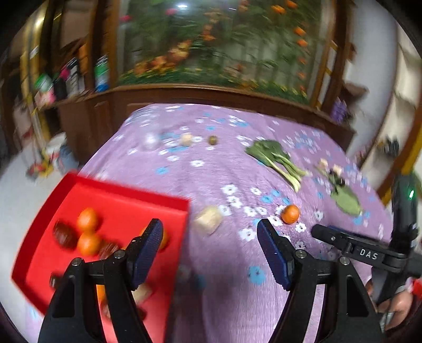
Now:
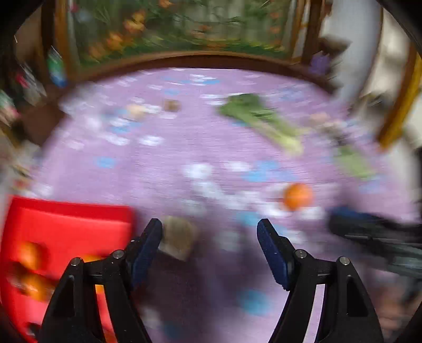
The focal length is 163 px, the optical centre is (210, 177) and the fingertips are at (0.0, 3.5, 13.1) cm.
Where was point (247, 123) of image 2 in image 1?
[266, 163]
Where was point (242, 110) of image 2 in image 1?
[264, 152]
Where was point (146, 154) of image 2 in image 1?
[192, 171]
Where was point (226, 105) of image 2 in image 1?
[252, 146]
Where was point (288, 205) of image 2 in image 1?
[283, 218]
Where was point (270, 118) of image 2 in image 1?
[284, 160]
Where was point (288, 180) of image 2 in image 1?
[287, 205]
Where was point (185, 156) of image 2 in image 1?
[220, 178]
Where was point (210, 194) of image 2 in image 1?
[234, 204]
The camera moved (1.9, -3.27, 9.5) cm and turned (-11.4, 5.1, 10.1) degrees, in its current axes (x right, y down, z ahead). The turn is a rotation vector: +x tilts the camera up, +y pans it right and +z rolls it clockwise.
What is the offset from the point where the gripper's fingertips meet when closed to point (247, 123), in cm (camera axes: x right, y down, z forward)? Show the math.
Same point in image 1: (266, 163)
Lens distortion: small
Corrected for the turn = (266, 163) rotated by (11.4, -5.1, -10.1) degrees = (246, 122)
Parallax in x = 246 - 247 = -1 px, too small to triangulate
Depth ≈ 26.0 cm
Right of the camera ≈ 6.2 cm
Down from the camera ≈ -9.2 cm
From the fingertips = (right, down, depth) - fingertips = (6.2, -9.2, 26.0) - (0.0, 3.5, 13.1) = (6.2, -12.7, 12.9) cm
Would the fingertips close on that exact spot? no
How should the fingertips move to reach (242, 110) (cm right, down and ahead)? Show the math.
Same point in image 1: (264, 152)
Lens distortion: small
Corrected for the turn = (264, 152) rotated by (11.4, -5.1, -10.1) degrees = (243, 110)
Parallax in x = 243 - 242 = 1 px, too small to triangulate
Depth ≈ 26.4 cm
Right of the camera ≈ 5.6 cm
Down from the camera ≈ -11.9 cm
From the fingertips = (right, down, depth) - fingertips = (5.6, -11.9, 26.4) - (0.0, 3.5, 13.1) = (5.6, -15.4, 13.3) cm
Would the fingertips close on that exact spot? no
